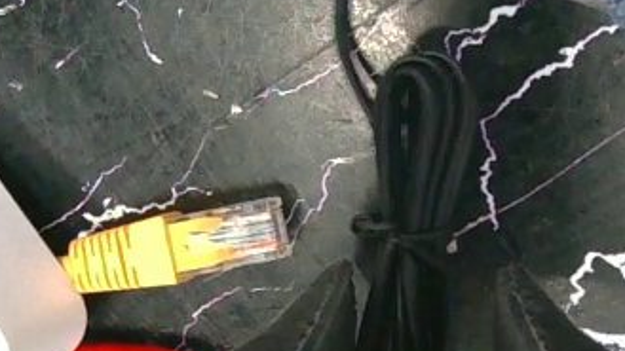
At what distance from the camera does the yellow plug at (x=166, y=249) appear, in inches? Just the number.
6.1
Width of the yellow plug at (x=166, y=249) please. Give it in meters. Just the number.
0.013
